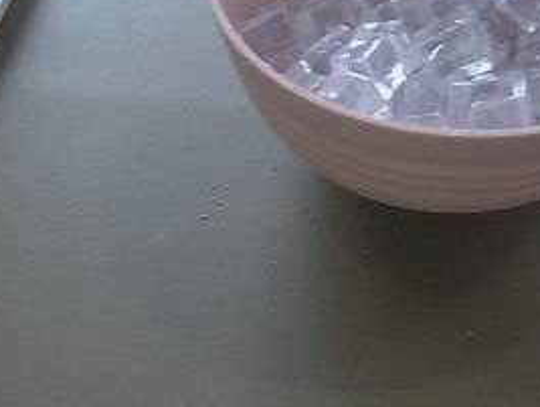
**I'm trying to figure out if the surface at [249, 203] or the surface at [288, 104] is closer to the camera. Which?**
the surface at [288, 104]

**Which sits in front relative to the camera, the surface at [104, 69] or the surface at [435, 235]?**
the surface at [435, 235]

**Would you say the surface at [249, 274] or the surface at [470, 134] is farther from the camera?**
the surface at [249, 274]

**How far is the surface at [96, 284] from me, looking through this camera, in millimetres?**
~401 mm

